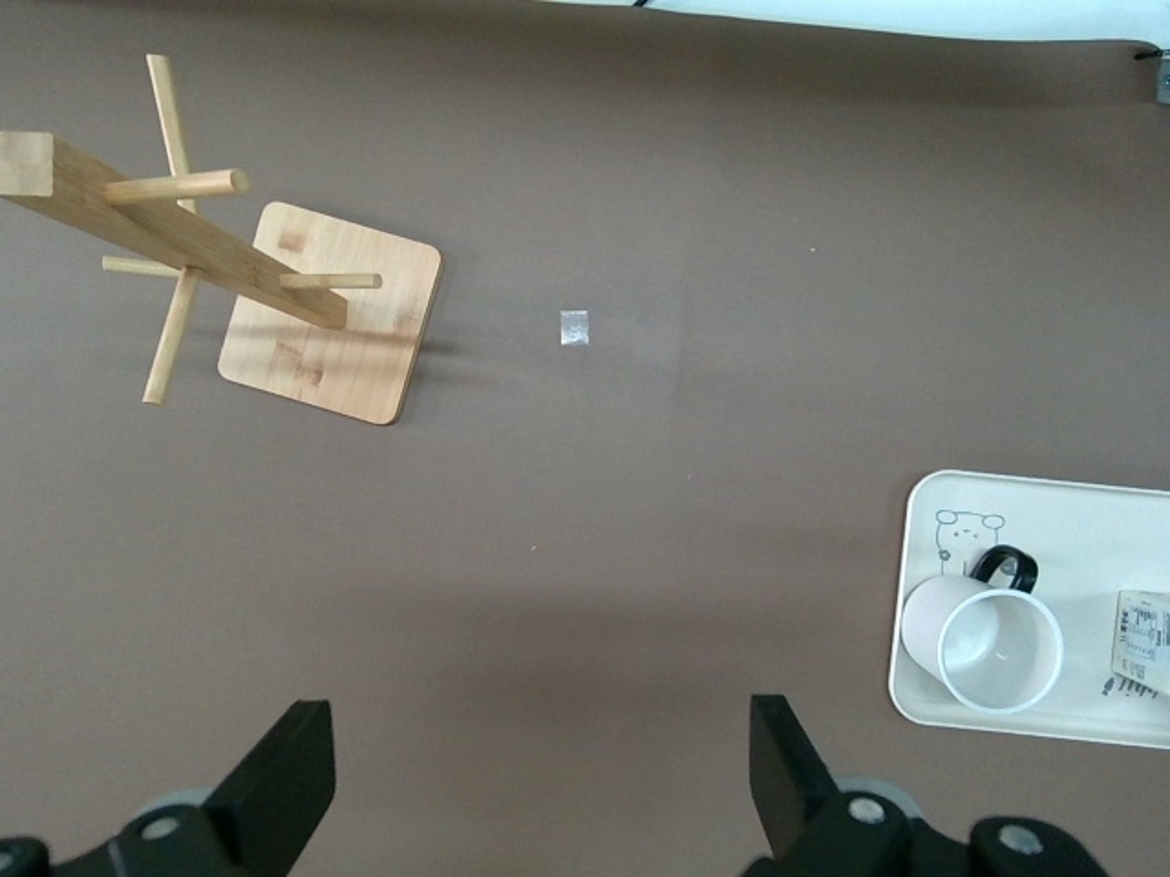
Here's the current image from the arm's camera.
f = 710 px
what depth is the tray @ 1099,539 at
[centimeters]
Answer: Close to 61.1 cm.
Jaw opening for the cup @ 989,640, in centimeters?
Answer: About 9.9 cm.
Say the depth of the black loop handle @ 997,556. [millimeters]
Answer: Close to 579 mm.
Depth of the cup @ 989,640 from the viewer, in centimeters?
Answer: Roughly 59.2 cm.
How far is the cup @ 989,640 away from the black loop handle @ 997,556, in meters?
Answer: Around 0.074 m, point to point.
